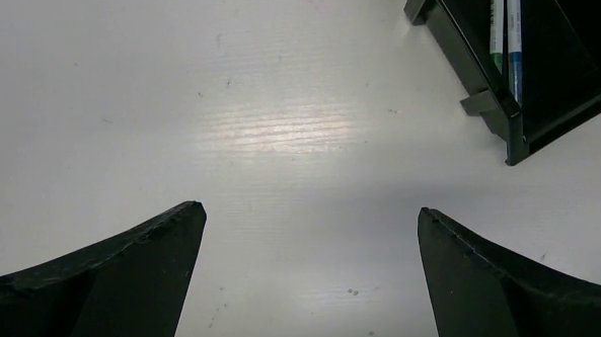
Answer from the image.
**Question:** Is the blue pen at 514,16 left or right of the gripper, and by how much?
**Answer:** right by 15.6cm

**Question:** Would moving the gripper 16cm in its pointing direction leave it still before the green pen at 499,1? Answer yes or no.
**Answer:** yes

**Question:** how far ahead along the gripper direction is the blue pen at 514,16
**Answer:** 21.5cm

**Question:** Sideways, where's the green pen at 499,1 compared to the fingertips?
**Answer:** right by 14.4cm

